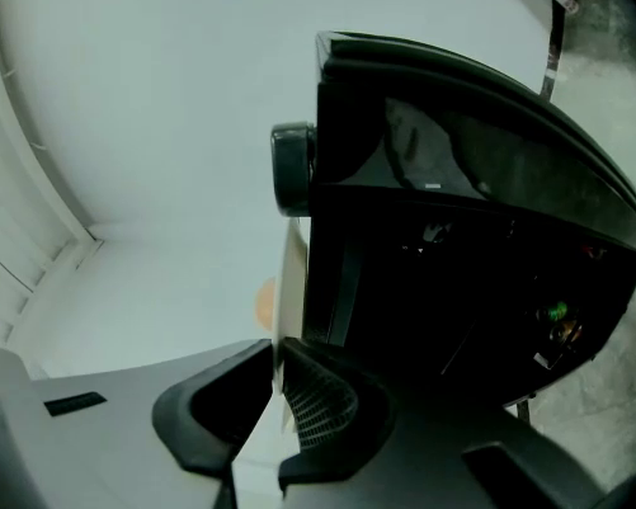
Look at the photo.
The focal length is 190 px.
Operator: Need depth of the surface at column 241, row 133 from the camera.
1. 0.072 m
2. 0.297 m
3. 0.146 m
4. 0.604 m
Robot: 4
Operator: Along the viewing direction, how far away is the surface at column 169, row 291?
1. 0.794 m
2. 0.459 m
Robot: 1
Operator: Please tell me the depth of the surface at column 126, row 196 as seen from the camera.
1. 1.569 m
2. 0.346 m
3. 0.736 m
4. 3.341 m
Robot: 3
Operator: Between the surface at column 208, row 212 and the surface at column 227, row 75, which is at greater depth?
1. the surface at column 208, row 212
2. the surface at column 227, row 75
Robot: 1
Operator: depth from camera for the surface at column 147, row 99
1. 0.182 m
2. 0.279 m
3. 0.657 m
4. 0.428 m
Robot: 4
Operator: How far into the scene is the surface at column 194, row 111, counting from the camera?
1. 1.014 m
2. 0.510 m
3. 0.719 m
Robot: 2
